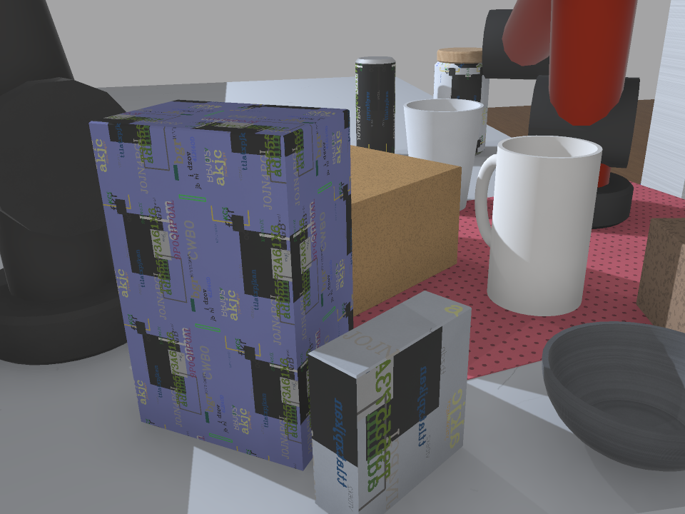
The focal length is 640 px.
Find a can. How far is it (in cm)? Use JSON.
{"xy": [375, 103], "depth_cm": 83.5}
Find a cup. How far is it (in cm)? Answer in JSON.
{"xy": [444, 133], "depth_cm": 62.2}
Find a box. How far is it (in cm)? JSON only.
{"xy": [388, 403], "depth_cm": 26.5}
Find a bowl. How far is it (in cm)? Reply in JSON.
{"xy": [623, 388], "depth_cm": 35.7}
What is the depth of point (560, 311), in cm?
45.3
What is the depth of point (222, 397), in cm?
31.7
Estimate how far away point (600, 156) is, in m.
0.424
